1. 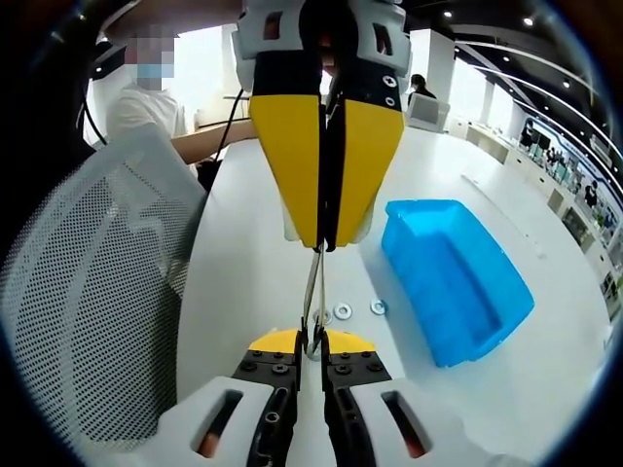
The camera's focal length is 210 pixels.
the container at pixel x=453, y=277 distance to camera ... 19.1 cm
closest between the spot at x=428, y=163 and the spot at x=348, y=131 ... the spot at x=348, y=131
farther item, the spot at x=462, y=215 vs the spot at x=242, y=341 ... the spot at x=462, y=215
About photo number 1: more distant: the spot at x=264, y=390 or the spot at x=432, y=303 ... the spot at x=432, y=303
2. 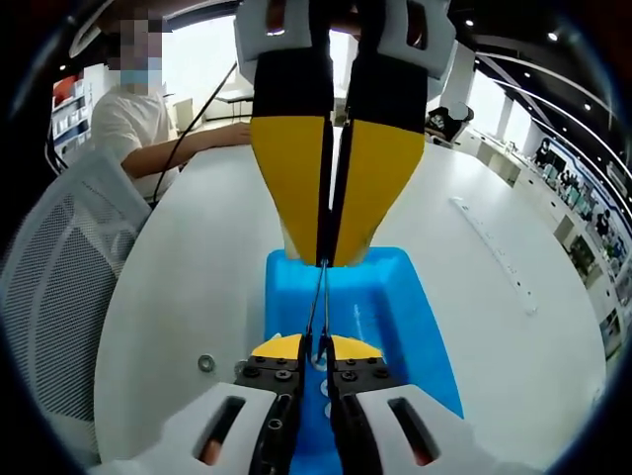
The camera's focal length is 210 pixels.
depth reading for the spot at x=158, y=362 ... 12.4 cm
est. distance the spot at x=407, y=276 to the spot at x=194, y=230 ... 25.9 cm
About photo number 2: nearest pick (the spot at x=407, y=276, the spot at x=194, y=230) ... the spot at x=407, y=276
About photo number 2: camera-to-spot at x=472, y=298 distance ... 20.6 cm
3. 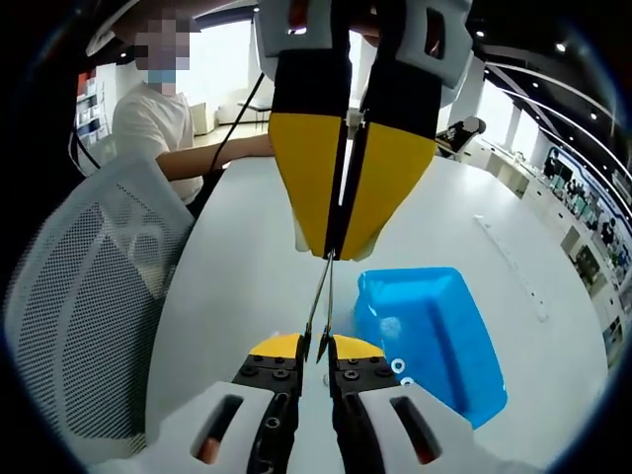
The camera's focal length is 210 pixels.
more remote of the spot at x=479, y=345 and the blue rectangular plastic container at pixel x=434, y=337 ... the blue rectangular plastic container at pixel x=434, y=337
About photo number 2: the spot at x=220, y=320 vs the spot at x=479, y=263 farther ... the spot at x=479, y=263
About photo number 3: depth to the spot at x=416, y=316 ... 20.6 cm
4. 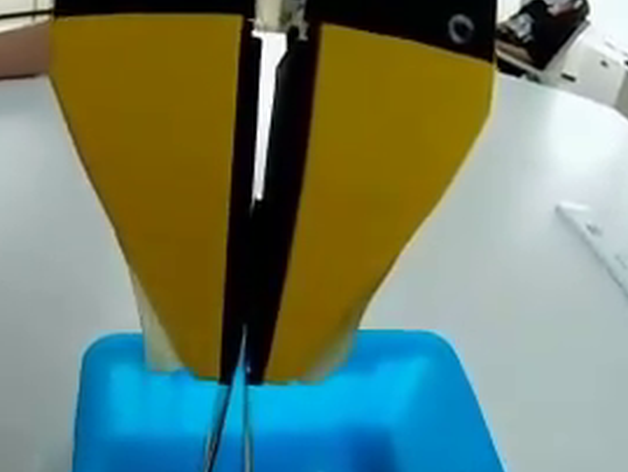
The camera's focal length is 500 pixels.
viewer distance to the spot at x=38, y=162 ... 31.0 cm
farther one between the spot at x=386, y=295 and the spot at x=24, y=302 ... the spot at x=386, y=295
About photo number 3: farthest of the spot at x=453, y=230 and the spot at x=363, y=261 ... the spot at x=453, y=230
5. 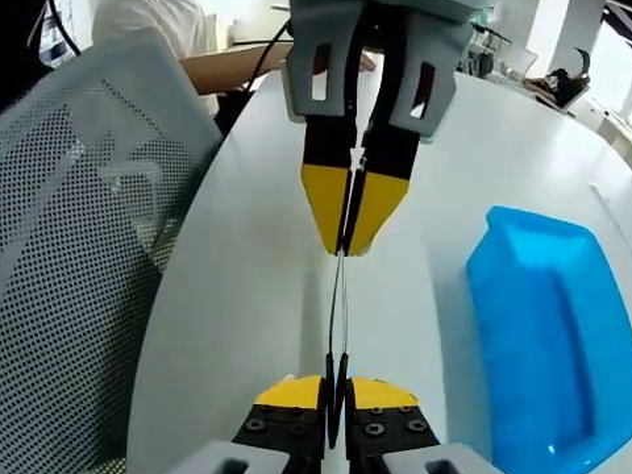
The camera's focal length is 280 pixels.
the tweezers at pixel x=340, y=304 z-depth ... 16.4 cm
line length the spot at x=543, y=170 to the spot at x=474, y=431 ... 36.7 cm
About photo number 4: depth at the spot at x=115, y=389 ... 13.4 cm
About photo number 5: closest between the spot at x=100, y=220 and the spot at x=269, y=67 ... the spot at x=100, y=220
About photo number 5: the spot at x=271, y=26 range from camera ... 319.6 cm
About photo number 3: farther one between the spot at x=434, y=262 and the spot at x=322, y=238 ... the spot at x=434, y=262
